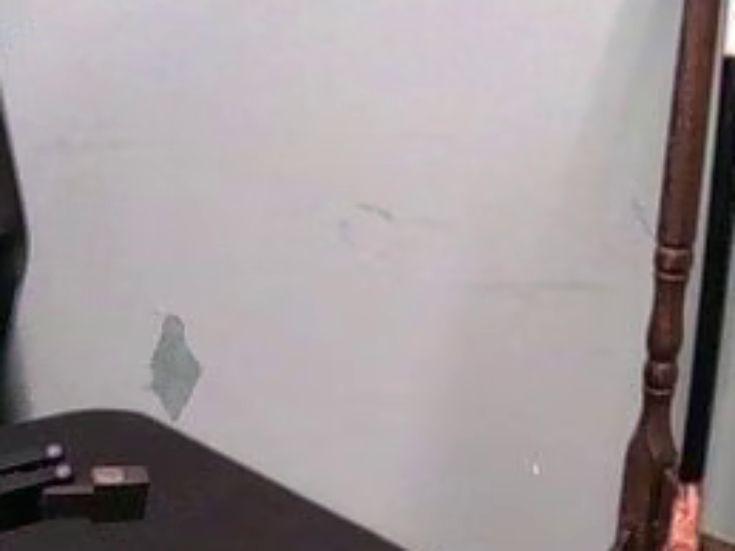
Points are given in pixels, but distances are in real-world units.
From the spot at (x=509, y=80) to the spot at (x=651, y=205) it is 9.1 centimeters.
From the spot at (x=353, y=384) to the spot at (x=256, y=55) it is 19.2 centimeters.
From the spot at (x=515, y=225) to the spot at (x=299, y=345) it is 19.2 centimeters.
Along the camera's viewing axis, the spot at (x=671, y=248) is 36.4 centimeters out.
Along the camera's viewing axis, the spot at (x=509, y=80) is 50.4 centimeters out.
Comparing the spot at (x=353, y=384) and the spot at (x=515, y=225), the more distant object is the spot at (x=353, y=384).
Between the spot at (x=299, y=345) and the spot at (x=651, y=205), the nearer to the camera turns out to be the spot at (x=651, y=205).
